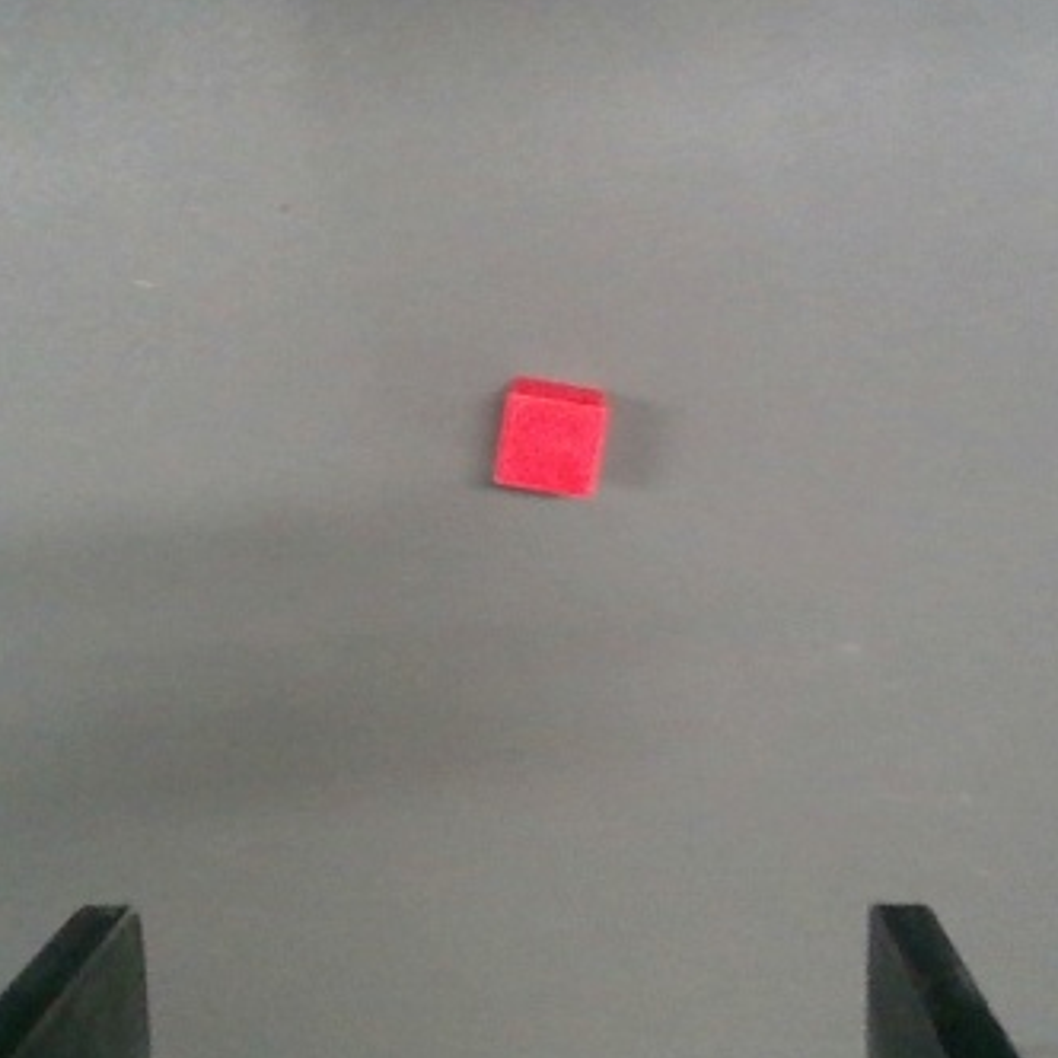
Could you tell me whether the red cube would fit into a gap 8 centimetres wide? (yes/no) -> yes
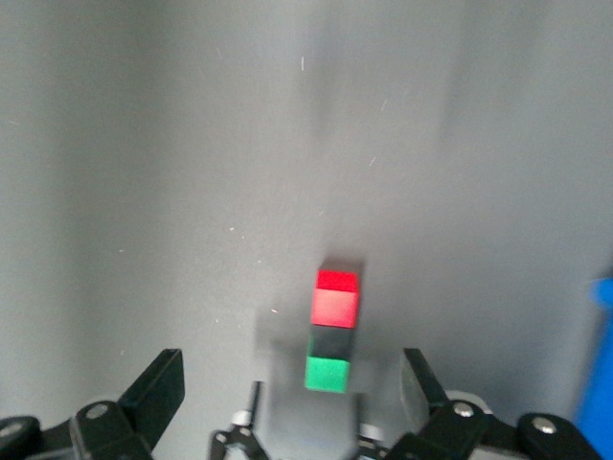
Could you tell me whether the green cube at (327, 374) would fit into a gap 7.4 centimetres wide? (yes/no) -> yes
